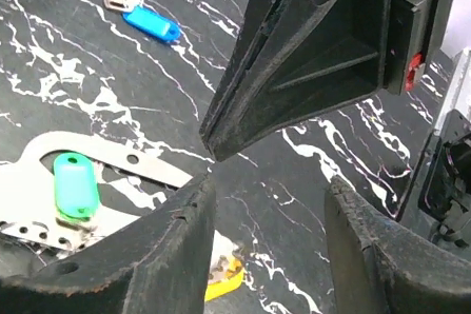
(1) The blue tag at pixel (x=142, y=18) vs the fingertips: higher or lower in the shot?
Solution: Higher
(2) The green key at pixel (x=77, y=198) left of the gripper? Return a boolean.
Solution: True
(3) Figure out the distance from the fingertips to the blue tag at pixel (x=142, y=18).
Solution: 26.8 centimeters
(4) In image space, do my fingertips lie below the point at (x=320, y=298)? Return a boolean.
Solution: False
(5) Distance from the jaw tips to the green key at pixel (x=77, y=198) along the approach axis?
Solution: 5.2 centimeters
